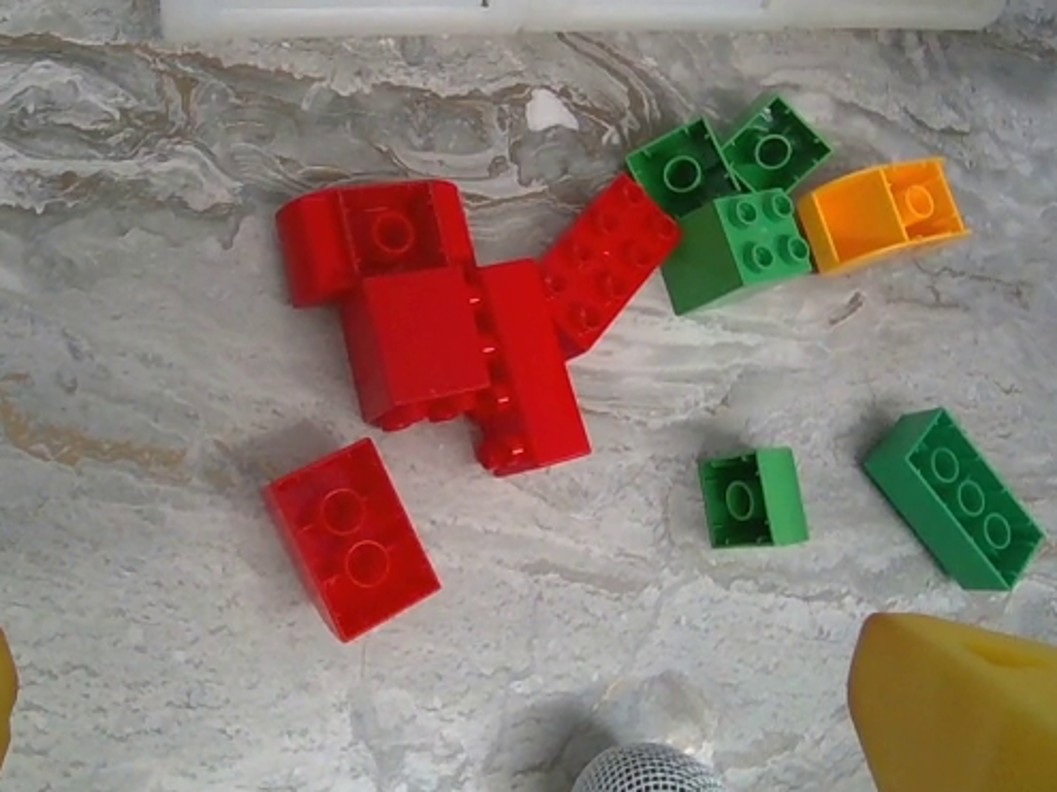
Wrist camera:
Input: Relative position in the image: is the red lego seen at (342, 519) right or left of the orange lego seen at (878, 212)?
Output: Left.
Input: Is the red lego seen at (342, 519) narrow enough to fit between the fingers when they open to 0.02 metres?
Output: Nope.
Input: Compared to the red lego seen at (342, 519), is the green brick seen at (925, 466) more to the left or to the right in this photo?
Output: Right.
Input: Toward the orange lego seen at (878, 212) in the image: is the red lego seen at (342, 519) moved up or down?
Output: Up.
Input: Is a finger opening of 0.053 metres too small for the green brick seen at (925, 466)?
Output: Nope.
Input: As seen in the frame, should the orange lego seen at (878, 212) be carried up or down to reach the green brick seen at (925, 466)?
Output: Down.
